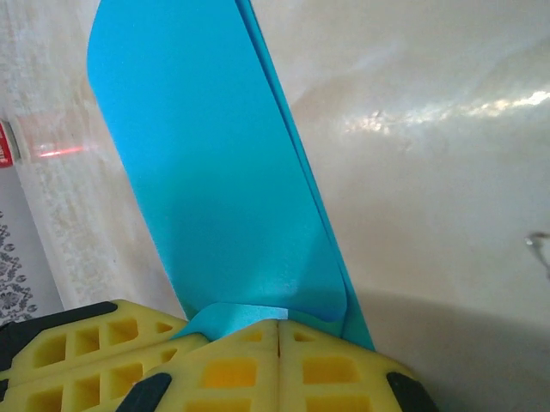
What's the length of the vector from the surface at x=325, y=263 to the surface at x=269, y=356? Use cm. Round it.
2
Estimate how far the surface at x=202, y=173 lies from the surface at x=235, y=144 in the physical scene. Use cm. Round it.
2
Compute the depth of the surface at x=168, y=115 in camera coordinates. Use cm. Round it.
11
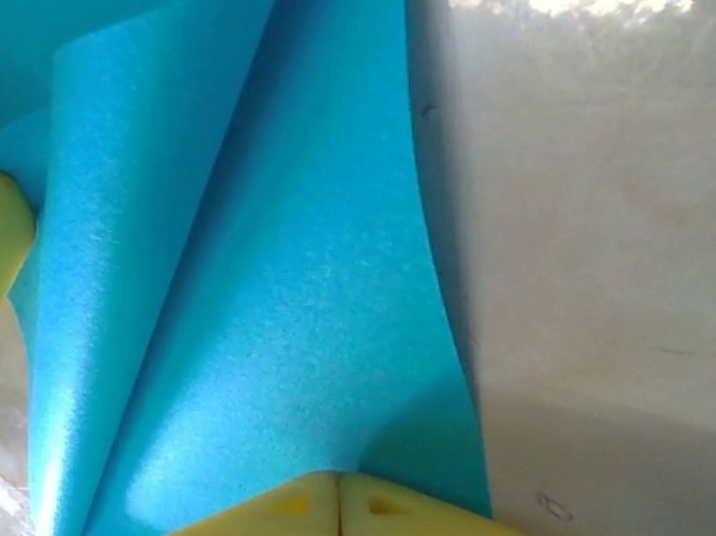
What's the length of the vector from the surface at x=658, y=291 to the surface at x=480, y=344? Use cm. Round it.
2
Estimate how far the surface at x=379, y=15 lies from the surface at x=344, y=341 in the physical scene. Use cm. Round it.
4
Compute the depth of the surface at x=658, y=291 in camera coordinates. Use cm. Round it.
6
